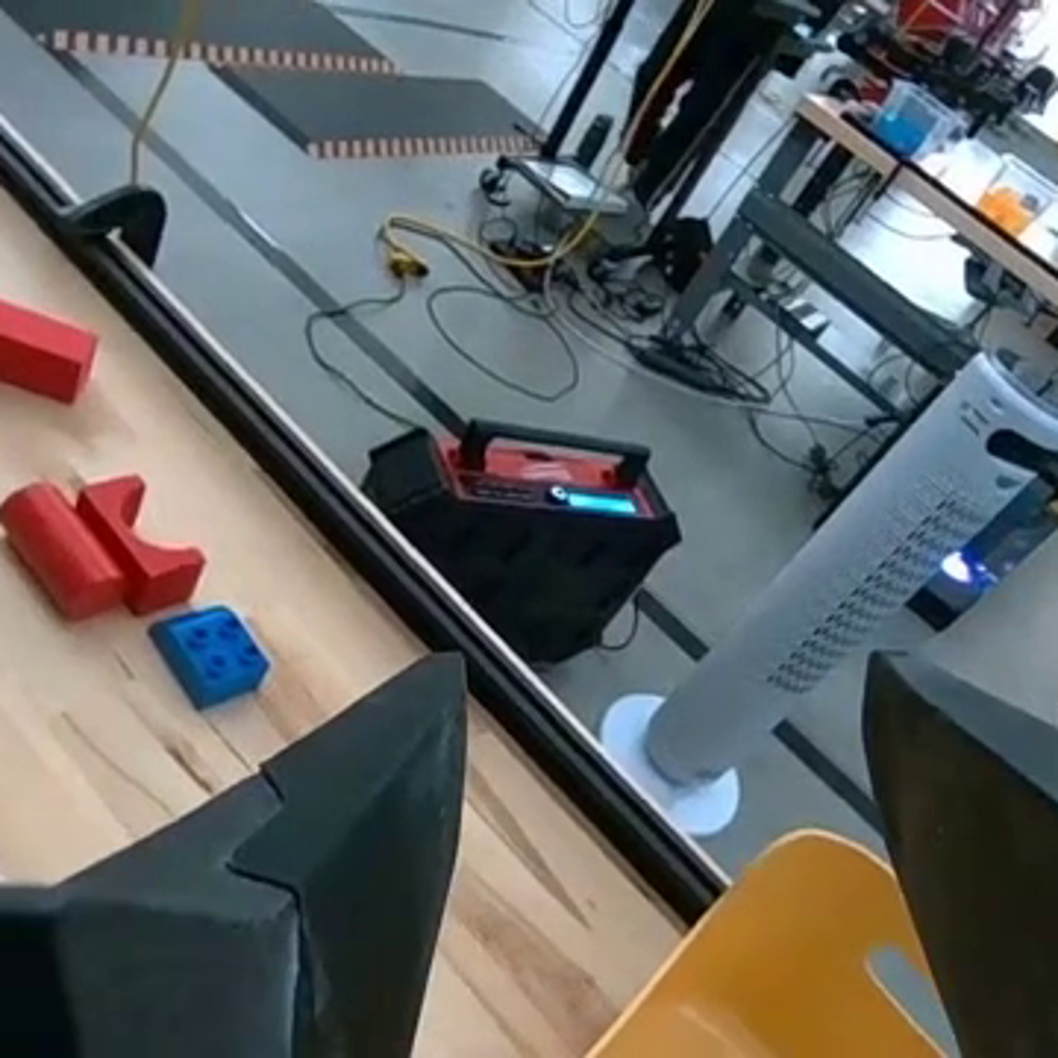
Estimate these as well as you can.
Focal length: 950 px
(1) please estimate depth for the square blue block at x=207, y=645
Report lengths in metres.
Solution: 0.42
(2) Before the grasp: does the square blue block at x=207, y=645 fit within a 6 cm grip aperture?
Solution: yes
